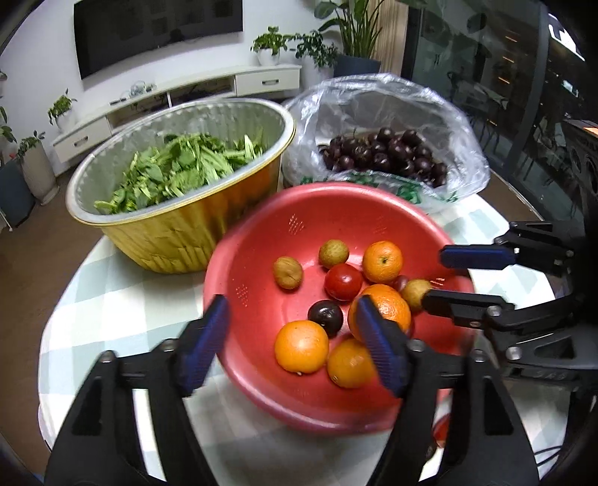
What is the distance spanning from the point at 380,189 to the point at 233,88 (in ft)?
5.650

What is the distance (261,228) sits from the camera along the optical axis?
18.0 centimetres

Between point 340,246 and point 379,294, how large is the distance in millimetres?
57

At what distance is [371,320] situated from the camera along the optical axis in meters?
0.097

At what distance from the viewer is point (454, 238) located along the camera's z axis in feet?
0.800

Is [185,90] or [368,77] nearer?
[368,77]

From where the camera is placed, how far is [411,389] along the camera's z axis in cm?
5.2

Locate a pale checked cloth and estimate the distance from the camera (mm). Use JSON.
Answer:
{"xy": [123, 299], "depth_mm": 181}

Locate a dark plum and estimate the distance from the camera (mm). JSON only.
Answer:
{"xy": [325, 317], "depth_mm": 160}

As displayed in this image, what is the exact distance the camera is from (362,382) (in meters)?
0.124

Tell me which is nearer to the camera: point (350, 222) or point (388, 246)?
point (388, 246)

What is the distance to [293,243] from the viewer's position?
8.20 inches

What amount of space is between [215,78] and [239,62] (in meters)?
0.391

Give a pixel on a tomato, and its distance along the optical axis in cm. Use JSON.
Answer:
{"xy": [342, 281], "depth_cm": 17.7}

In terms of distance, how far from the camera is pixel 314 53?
139.7 centimetres

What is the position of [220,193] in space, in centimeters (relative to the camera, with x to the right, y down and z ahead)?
(-4.7, -3.0, 14.5)

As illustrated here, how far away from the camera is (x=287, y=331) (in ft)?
0.465

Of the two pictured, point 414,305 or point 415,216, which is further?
point 415,216

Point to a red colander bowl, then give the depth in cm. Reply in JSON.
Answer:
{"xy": [261, 239], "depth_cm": 18.3}

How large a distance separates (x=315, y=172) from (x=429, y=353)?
175mm

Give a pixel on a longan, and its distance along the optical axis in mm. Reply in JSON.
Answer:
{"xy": [415, 294], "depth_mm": 158}

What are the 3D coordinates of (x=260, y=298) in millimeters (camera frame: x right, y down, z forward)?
(-25, 46, 179)
